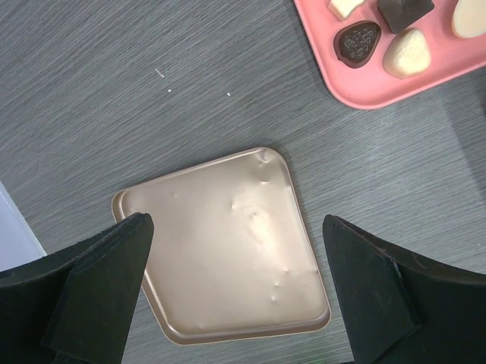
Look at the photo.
How far should you strafe to line up with the tray at (231,272)?
Lining my fingers up with the tray at (231,272) takes a sideways move of 0.8 centimetres left.
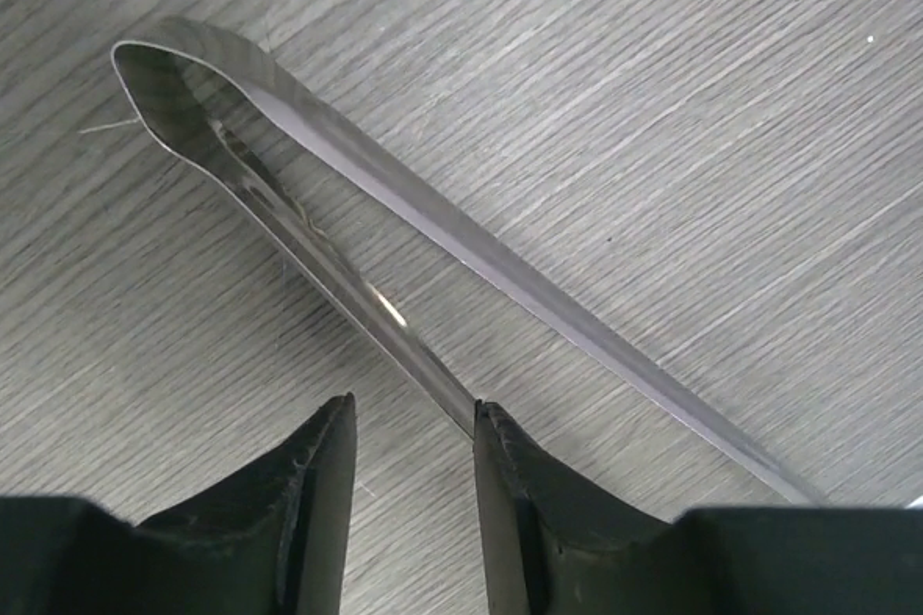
How far should you strafe to line up with the shiny metal serving utensil?
Lining my fingers up with the shiny metal serving utensil takes a sideways move of 5.1 centimetres left.
